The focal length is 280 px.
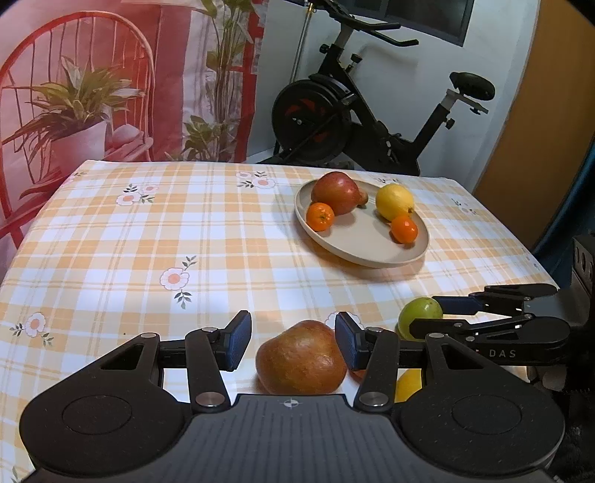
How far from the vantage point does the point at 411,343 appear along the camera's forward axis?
0.10 meters

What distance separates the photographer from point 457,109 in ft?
3.67

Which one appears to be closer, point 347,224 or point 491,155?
point 347,224

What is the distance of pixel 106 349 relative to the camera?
0.20 meters

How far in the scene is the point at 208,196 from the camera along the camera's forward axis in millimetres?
388

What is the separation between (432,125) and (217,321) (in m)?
1.21

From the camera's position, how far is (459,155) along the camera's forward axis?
1241 millimetres

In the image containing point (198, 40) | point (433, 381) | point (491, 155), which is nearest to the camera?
point (433, 381)

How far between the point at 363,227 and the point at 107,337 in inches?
13.44

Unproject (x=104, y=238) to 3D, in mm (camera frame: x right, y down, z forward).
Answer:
(-232, -16, 290)

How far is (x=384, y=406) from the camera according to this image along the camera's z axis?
0.181 ft

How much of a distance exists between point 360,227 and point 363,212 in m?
0.04

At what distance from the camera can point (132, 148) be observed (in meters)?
0.57

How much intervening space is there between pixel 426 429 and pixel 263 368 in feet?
0.48

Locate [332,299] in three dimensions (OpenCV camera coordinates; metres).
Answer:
(0.043, 0.050, 0.286)

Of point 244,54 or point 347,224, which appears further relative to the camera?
point 244,54

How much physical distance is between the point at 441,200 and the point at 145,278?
553 millimetres

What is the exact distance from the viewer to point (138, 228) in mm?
313

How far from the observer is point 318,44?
1344mm

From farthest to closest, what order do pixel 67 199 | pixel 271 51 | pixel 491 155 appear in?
pixel 271 51
pixel 491 155
pixel 67 199

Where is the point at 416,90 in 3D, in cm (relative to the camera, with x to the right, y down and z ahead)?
(66.8, -86.0, 119.1)

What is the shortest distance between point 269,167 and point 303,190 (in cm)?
12.8
